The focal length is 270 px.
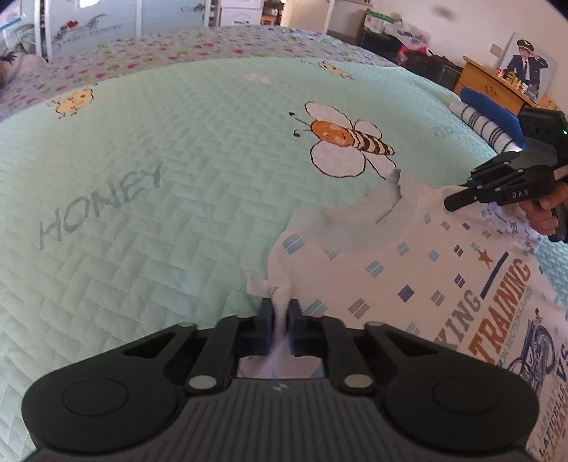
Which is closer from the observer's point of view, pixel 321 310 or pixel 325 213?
pixel 321 310

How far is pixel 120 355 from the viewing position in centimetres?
6.5

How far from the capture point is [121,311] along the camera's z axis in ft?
0.435

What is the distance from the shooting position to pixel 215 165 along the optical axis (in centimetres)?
22.8

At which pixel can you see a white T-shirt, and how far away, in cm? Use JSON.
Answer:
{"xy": [408, 270], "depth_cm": 18.4}

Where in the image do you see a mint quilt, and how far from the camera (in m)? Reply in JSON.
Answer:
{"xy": [178, 160], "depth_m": 0.226}

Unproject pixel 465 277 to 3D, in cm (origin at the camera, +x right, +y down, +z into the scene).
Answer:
(16.3, 3.2, 18.9)

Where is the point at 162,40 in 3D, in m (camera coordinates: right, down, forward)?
(-0.397, -0.678, 0.637)

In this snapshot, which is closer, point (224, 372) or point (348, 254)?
point (224, 372)

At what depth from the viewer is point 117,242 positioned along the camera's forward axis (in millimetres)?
161

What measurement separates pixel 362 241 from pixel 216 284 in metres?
0.112

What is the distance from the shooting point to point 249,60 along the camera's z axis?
484 mm

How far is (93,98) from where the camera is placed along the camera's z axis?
0.994 feet

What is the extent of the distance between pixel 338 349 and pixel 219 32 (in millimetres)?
1118

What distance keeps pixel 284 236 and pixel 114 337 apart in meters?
0.130

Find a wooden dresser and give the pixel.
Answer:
(497,85)

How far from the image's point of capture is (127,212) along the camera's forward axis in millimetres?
179

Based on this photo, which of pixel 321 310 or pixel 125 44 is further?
pixel 125 44

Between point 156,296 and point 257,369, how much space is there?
0.073 metres

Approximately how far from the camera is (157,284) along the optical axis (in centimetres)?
14.9
